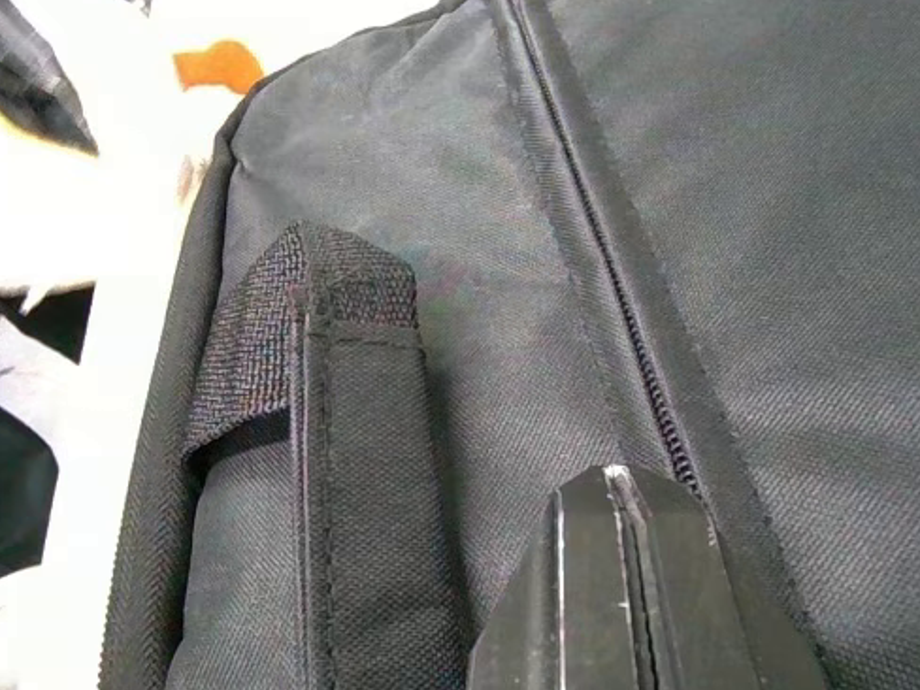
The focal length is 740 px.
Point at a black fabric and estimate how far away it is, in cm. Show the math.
Pixel: (385, 606)
Edge pixels: (304, 555), (447, 549)
Apparent size = √((447 − 304)² + (555 − 549)²) = 143 px
Physical size ≈ 2.0 cm
Distance from the camera = focal length × physical size ÷ apparent size = 740 × 2.0 ÷ 143 = 10.3 cm
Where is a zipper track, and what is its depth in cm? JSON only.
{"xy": [660, 411], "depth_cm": 11.2}
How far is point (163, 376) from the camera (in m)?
0.152
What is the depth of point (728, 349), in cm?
11.4
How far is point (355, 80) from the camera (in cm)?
21.4
